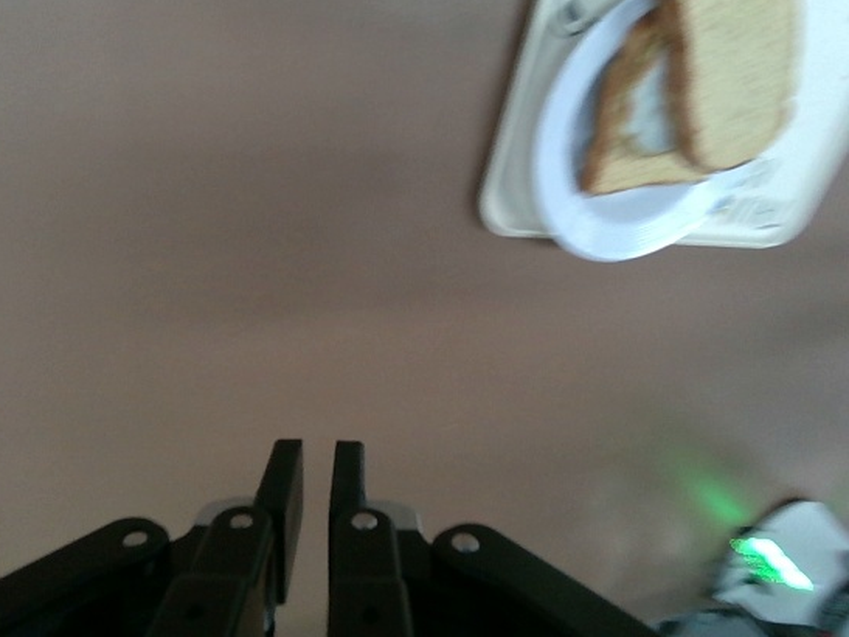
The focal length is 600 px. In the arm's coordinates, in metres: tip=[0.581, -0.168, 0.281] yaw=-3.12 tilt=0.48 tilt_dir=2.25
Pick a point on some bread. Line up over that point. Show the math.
Bread: at (727, 11)
Where the gripper would land: (210, 185)
Gap right in the picture ~ 0.338 m
Gap up in the picture ~ 0.101 m
Picture right, in the arm's axes = (cos(yaw), sin(yaw)) = (cos(-3.12), sin(-3.12)) = (-1.000, -0.022)
Picture up, in the arm's axes = (-sin(yaw), cos(yaw)) = (0.022, -1.000)
Move = gap right * picture right + gap up * picture up = 0.338 * (-1.000, -0.022) + 0.101 * (0.022, -1.000) = (-0.336, -0.108) m
New position = tip + move = (0.581, -0.168) + (-0.336, -0.108) = (0.245, -0.276) m
Distance to move = sqrt((-0.336)**2 + (-0.108)**2) = 0.353 m
Already lined up (within 0.02 m)? 0.353 >= 0.02, so no
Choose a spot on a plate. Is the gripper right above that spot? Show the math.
Plate: at (620, 226)
Where the gripper would land: (210, 185)
Gap right in the picture ~ 0.335 m
Gap up in the picture ~ -0.072 m
Picture right, in the arm's axes = (cos(yaw), sin(yaw)) = (cos(-3.12), sin(-3.12)) = (-1.000, -0.022)
Picture up, in the arm's axes = (-sin(yaw), cos(yaw)) = (0.022, -1.000)
Move = gap right * picture right + gap up * picture up = 0.335 * (-1.000, -0.022) + (-0.072) * (0.022, -1.000) = (-0.337, 0.065) m
New position = tip + move = (0.581, -0.168) + (-0.337, 0.065) = (0.244, -0.103) m
Distance to move = sqrt((-0.337)**2 + 0.065**2) = 0.343 m
Lined up (within 0.02 m)? 0.343 >= 0.02, so no
